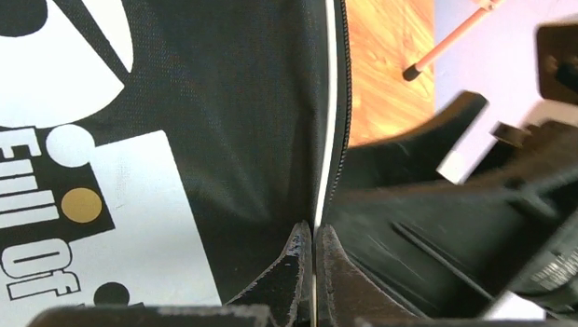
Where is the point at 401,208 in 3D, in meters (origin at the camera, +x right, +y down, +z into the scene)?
(0.042, 0.017, 0.146)

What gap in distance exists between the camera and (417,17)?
2.207ft

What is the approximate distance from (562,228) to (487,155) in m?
0.096

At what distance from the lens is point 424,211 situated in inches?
5.75

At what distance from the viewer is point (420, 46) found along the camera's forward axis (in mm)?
690

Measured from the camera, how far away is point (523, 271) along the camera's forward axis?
136 millimetres

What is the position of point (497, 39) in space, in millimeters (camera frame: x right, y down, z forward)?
(411, -245, 777)

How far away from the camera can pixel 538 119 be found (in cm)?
20.1

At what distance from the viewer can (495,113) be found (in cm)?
77.0

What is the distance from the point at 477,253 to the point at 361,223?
0.047 m

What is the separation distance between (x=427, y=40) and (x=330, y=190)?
2.175 ft

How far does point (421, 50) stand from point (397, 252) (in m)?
0.622

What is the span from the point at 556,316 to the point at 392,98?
0.403m

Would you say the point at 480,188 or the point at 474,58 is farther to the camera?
the point at 474,58

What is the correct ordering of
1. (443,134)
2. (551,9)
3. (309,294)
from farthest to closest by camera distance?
(551,9), (443,134), (309,294)

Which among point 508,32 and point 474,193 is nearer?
point 474,193

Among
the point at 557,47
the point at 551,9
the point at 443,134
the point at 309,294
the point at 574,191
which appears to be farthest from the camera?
the point at 551,9

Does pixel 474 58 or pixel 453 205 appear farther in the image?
pixel 474 58

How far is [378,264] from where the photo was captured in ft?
0.500

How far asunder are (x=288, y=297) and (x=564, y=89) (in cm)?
19.0

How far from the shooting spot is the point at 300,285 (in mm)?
90

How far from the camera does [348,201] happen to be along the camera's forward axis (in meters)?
0.147

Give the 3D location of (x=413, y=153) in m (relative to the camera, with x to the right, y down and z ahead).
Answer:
(0.072, -0.006, 0.228)
